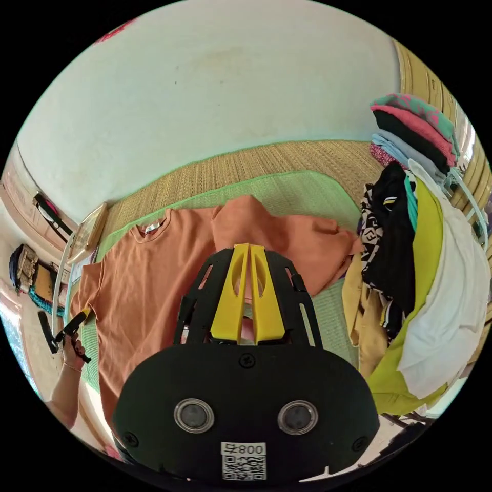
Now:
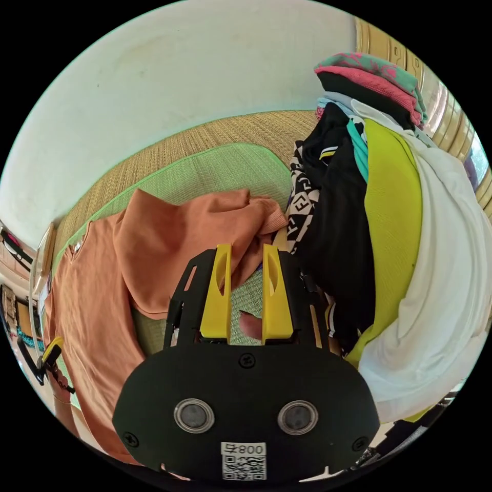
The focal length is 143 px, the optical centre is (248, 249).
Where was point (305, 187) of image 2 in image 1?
[373, 224]
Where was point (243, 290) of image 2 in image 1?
[325, 293]
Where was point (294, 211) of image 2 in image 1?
[365, 240]
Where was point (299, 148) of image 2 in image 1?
[369, 191]
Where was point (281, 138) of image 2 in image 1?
[345, 171]
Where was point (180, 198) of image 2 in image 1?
[271, 212]
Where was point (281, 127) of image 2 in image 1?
[343, 160]
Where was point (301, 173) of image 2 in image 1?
[371, 212]
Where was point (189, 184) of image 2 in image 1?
[276, 202]
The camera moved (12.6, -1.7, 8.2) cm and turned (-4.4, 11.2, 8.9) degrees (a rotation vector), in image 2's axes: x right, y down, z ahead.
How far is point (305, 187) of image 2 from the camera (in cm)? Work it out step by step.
Same point in image 1: (373, 224)
Lens distortion: too large to triangulate
Depth by eye ≈ 20.9 cm
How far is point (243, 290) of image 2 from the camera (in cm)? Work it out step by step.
Same point in image 1: (325, 293)
Lens distortion: too large to triangulate
Depth by eye ≈ 22.1 cm
